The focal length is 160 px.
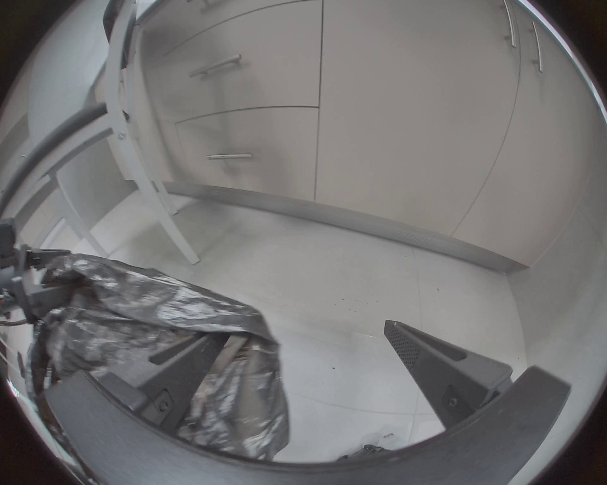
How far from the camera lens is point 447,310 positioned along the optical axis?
321mm

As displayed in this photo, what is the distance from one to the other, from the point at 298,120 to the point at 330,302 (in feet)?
1.294

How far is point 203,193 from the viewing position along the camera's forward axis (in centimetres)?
62.5

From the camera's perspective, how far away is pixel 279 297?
14.11 inches

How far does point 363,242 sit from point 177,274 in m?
0.548

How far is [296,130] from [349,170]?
5.65 inches

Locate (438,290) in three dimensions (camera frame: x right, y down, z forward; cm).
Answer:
(37.0, 13.1, 36.5)

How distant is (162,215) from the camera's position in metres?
0.280

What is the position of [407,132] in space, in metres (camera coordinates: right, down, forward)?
(0.191, -0.204, 0.236)

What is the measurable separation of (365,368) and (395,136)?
44.3 centimetres

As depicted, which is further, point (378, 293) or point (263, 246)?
point (263, 246)

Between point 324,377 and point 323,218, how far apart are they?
428 millimetres

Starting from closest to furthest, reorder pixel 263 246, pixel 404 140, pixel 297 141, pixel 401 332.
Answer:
pixel 401 332 < pixel 404 140 < pixel 297 141 < pixel 263 246

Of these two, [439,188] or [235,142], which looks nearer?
[439,188]

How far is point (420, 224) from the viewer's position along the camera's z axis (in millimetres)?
355

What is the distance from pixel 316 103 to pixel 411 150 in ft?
0.666

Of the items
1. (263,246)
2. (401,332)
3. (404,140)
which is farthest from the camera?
(263,246)

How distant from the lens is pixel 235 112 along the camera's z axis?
302 millimetres

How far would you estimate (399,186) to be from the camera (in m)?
0.316

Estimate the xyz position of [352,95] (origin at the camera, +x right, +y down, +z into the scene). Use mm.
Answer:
(85, -263, 225)

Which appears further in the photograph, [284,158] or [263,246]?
[263,246]

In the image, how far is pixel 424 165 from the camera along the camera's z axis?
26.4 centimetres

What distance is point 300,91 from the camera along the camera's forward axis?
0.243 m
